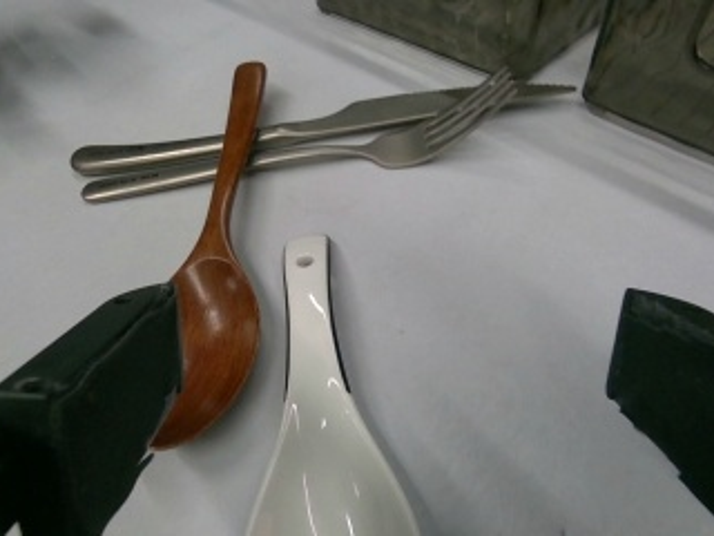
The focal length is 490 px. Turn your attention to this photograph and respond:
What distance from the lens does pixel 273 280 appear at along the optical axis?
0.571 feet

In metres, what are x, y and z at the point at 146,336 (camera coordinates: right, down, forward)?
(-0.031, 0.010, 0.071)

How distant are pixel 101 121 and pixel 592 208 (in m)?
0.241

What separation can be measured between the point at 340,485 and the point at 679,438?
0.078 metres

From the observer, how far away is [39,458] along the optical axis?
2.13 inches

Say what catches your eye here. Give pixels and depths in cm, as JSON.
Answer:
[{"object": "white spoon", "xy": [320, 447], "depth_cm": 12.9}, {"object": "wooden spoon", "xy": [219, 293], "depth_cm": 15.4}]

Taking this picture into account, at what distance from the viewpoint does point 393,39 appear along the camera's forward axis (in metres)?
0.262

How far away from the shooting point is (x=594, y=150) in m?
0.192

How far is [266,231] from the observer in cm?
18.9

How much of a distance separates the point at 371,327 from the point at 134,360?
9.7cm

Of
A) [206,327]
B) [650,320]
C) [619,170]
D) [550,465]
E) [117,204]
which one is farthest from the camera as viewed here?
[117,204]

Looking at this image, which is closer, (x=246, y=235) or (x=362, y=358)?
(x=362, y=358)

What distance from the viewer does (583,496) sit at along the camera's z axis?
12.0cm

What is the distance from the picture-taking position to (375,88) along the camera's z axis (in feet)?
0.775

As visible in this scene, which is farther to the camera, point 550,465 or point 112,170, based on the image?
point 112,170

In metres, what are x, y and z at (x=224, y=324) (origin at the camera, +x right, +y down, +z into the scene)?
(-0.041, 0.017, 0.148)

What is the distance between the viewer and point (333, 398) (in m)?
0.134

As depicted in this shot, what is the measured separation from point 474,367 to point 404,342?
2.2cm
